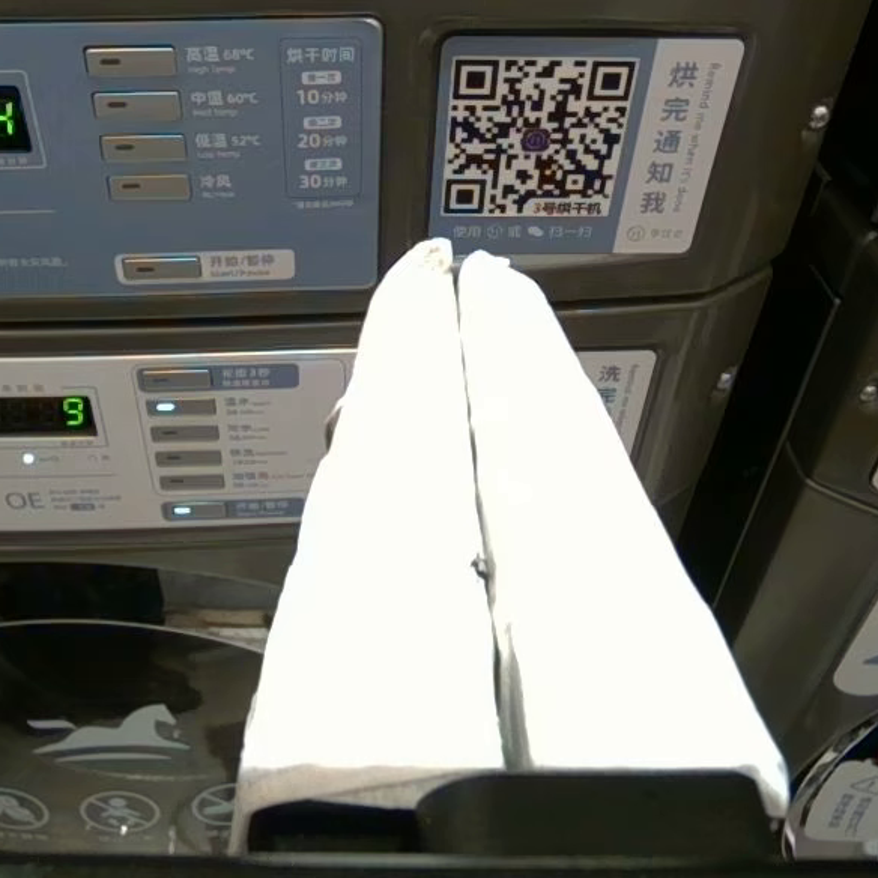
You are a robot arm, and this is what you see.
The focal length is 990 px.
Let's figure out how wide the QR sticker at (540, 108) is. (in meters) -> 0.062
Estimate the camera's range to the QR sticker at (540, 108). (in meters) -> 0.335
